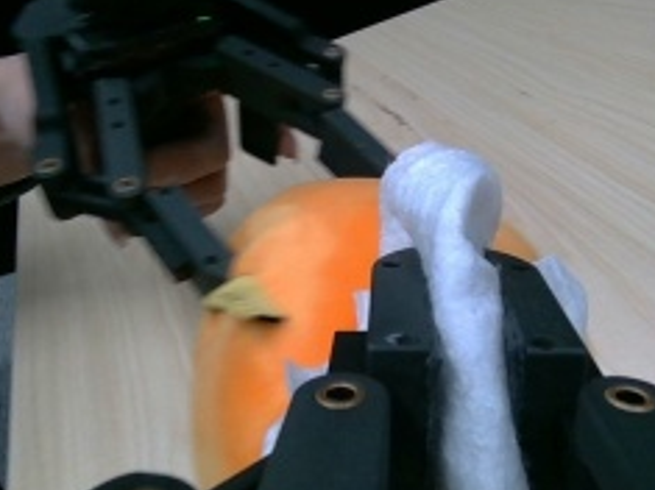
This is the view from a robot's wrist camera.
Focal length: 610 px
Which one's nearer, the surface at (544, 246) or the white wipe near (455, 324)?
The white wipe near (455, 324)
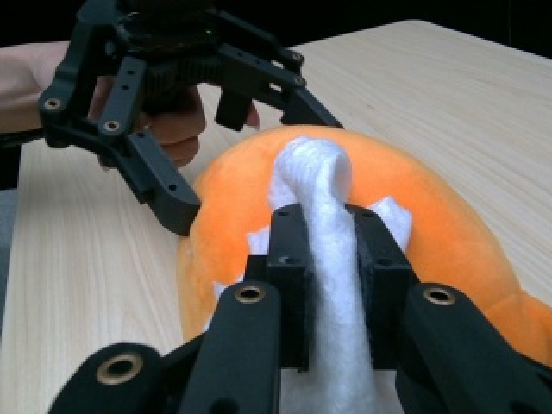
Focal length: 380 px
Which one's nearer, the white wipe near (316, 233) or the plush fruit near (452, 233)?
The white wipe
